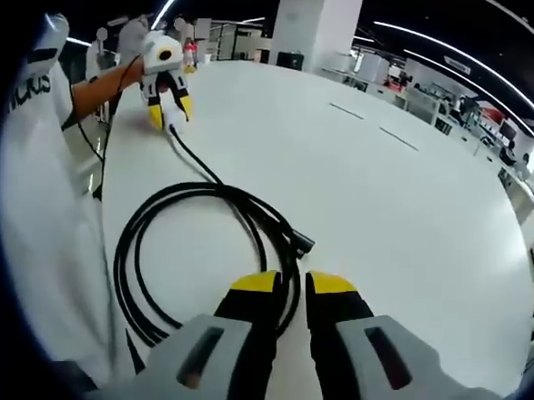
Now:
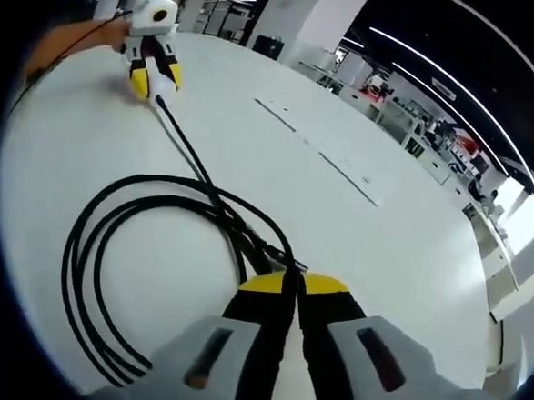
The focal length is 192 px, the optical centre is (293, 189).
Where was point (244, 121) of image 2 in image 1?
[337, 115]
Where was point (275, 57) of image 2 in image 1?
[299, 69]
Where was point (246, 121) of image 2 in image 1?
[337, 115]
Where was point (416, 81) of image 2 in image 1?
[430, 63]
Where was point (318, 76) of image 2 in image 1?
[342, 79]
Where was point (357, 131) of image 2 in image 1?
[395, 117]
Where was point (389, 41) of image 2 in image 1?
[396, 30]
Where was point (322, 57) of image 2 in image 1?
[342, 61]
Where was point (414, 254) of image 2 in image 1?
[447, 173]
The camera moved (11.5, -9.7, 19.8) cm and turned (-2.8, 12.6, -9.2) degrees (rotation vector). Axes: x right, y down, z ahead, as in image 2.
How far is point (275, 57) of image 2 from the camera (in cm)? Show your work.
Match in image 1: (299, 69)
Lens distortion: too large to triangulate
Depth ≈ 235.9 cm
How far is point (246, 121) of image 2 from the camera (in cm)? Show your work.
Match in image 1: (337, 115)
Lens distortion: too large to triangulate
Depth ≈ 27.2 cm
